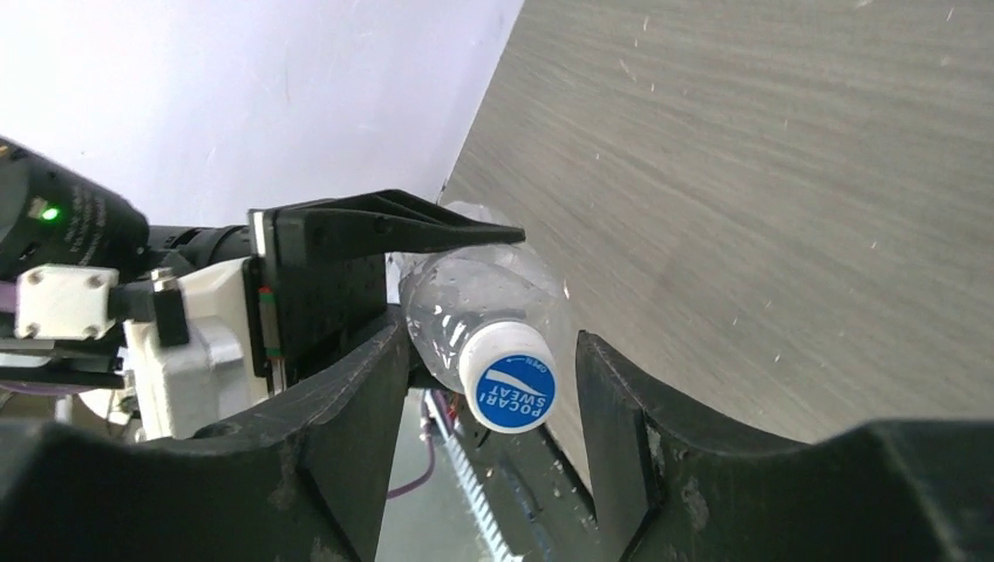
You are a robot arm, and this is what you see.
Camera-to-wider bottle near x=484, y=299 range? Answer in a sentence.

The estimated depth of the wider bottle near x=484, y=299 from the camera is 19.0 centimetres.

How wide is the cap near x=505, y=356 where the fingers would close on it? Tell me briefly.

The cap near x=505, y=356 is roughly 2.7 centimetres across.

Estimate how far the cap near x=505, y=356 lies from the wider bottle near x=484, y=299 in the physical scene. Answer in a sentence.

From the wider bottle near x=484, y=299 to the cap near x=505, y=356 it is 4.5 centimetres.

What distance is the cap near x=505, y=356 from the camera at? Tell me briefly.

The camera depth at the cap near x=505, y=356 is 14.9 centimetres.

